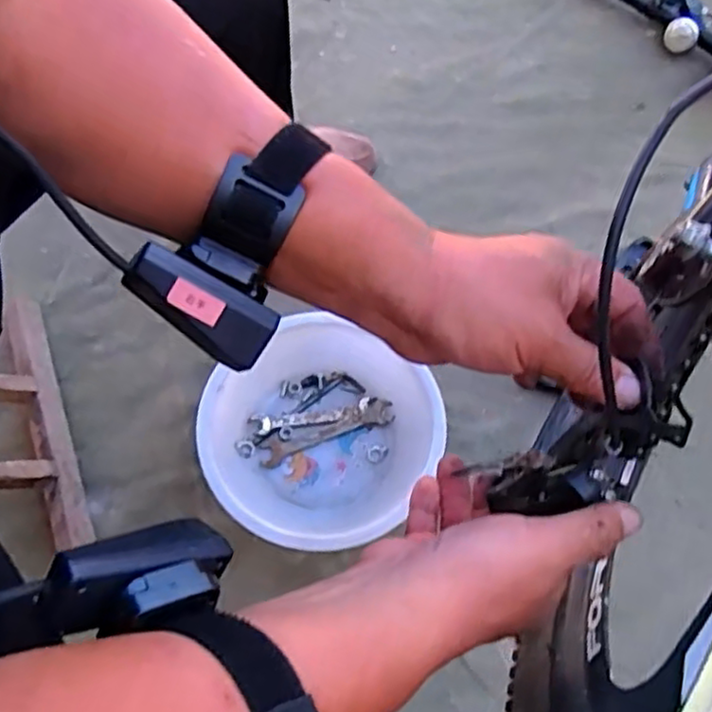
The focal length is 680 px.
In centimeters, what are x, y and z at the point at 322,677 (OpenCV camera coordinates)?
(-1.2, 11.2, 23.7)

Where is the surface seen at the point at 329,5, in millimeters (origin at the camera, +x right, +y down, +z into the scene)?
(-43, -557, 1085)

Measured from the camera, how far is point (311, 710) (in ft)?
0.751

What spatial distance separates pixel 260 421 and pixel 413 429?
0.572 feet

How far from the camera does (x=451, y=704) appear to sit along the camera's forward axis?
679 millimetres

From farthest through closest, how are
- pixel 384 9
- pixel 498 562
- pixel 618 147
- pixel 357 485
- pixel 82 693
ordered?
pixel 384 9, pixel 618 147, pixel 357 485, pixel 498 562, pixel 82 693

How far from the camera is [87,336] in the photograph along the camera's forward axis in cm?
81.0

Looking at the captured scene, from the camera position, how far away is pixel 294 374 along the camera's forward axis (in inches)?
31.17

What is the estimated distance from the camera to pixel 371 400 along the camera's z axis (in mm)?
795

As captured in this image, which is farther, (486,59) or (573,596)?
(486,59)

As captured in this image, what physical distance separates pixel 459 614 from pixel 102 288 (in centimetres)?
67.0

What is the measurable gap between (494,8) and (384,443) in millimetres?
720

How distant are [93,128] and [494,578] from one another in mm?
253

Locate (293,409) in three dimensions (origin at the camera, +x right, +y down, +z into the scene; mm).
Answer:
(-72, 62, 789)

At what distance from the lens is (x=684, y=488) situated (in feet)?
2.554

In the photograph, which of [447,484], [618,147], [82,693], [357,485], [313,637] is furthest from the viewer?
[618,147]

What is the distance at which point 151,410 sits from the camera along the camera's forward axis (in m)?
0.785

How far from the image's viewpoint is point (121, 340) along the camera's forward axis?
810 millimetres

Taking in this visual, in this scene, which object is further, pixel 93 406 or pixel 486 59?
pixel 486 59

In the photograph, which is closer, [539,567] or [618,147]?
[539,567]

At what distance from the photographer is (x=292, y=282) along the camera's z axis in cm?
33.1

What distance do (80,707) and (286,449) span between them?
0.572m

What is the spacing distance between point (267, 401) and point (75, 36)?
1.786 ft
